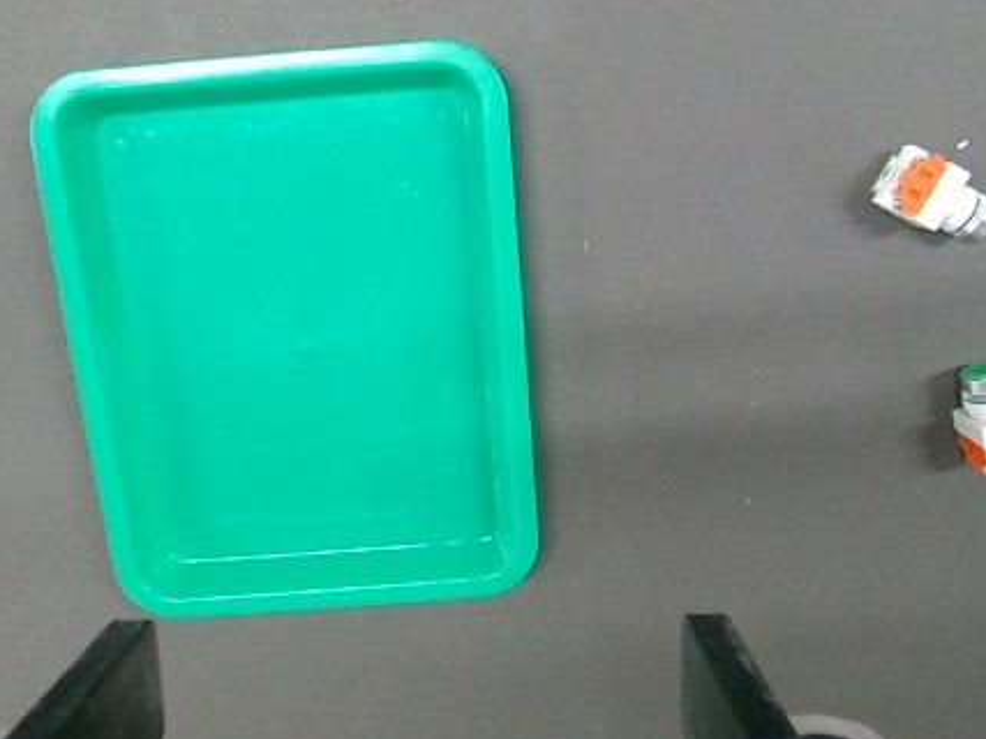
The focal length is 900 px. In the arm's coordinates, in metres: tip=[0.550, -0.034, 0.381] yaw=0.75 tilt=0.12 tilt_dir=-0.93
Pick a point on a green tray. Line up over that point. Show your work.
Green tray: at (285, 241)
Spot straight below the gripper: (471, 312)
Gap right in the picture ≈ -0.109 m
Gap up in the picture ≈ 0.044 m
Picture right, in the arm's axes = (cos(yaw), sin(yaw)) = (cos(0.75), sin(0.75)) = (0.732, 0.682)
Picture up, in the arm's axes = (-sin(yaw), cos(yaw)) = (-0.682, 0.732)
Move = gap right * picture right + gap up * picture up = -0.109 * (0.732, 0.682) + 0.044 * (-0.682, 0.732) = (-0.110, -0.042) m
Target = tip + move = (0.550, -0.034) + (-0.110, -0.042) = (0.440, -0.076) m
Length of the move = sqrt((-0.110)^2 + (-0.042)^2) = 0.118 m
Lined up to begin with (within 0.02 m)? 0.118 >= 0.02, so no
